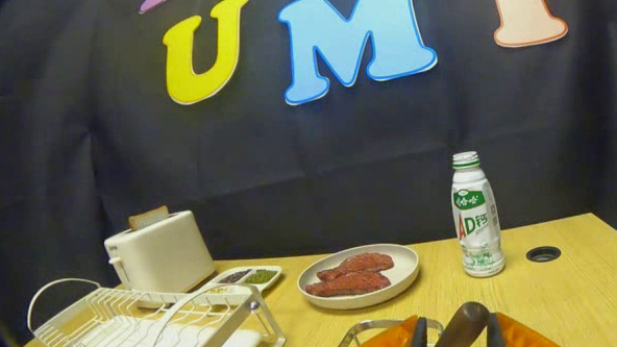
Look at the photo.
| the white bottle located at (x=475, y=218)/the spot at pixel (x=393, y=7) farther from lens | spot at pixel (x=393, y=7) |
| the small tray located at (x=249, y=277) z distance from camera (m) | 0.620 |
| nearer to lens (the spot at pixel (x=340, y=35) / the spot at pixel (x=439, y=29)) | spot at pixel (x=439, y=29) |
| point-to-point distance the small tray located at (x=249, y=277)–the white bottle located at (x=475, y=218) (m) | 0.434 |
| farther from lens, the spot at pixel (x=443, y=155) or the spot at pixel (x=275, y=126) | spot at pixel (x=275, y=126) |
